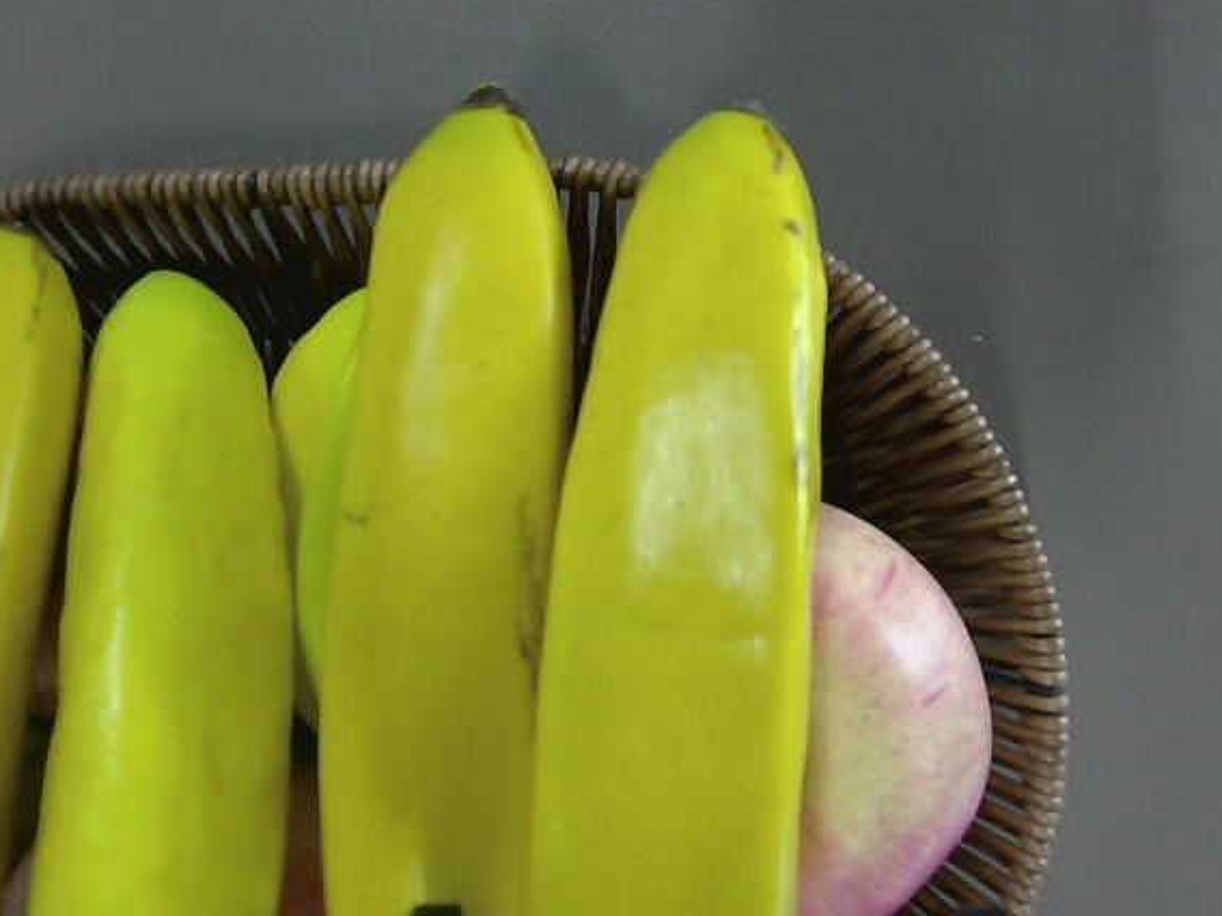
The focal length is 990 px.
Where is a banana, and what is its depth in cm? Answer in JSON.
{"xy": [671, 733], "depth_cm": 13.6}
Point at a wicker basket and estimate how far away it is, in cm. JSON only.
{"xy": [279, 238], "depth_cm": 22.3}
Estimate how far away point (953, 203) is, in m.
0.243
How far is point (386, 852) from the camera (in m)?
0.150
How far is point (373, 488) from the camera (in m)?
0.155
